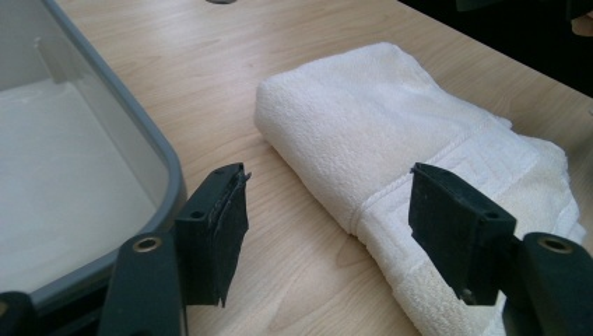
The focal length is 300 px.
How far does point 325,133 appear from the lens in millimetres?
198

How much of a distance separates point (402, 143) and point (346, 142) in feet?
0.121

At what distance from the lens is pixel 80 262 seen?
176 mm

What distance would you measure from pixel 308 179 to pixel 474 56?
0.332 metres

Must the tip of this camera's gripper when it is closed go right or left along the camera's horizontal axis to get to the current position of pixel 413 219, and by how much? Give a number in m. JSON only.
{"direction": "right", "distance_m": 0.028}

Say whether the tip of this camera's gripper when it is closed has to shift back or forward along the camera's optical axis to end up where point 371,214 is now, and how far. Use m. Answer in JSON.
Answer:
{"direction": "forward", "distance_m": 0.061}

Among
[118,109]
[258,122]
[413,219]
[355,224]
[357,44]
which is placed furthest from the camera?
[357,44]

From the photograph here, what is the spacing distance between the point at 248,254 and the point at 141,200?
0.268 ft

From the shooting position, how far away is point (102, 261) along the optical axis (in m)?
0.082

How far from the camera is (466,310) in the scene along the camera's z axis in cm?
15.0

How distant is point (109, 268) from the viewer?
7.9 centimetres

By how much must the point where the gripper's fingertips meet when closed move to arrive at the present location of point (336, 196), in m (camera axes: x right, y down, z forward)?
(0.015, 0.012, 0.077)

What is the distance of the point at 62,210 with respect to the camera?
19.5 centimetres

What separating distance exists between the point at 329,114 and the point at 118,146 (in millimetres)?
160

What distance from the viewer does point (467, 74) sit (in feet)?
1.189

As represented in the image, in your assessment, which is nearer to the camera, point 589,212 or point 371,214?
point 371,214

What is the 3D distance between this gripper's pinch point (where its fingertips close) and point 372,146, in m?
0.089

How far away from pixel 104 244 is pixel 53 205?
0.159 feet

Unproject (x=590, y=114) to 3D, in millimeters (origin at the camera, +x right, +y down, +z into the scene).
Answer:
(330, -59, 336)

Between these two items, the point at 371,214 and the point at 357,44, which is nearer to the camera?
the point at 371,214

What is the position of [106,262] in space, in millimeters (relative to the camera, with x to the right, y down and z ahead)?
(-50, 25, 80)

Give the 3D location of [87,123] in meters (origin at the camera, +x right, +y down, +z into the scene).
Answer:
(-0.168, -0.035, 0.242)

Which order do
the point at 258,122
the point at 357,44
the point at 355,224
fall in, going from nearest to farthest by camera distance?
1. the point at 355,224
2. the point at 258,122
3. the point at 357,44

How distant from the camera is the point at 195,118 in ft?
0.869

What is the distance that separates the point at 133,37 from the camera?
1.104 ft

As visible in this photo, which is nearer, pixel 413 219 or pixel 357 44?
pixel 413 219

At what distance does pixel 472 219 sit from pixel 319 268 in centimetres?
13.4
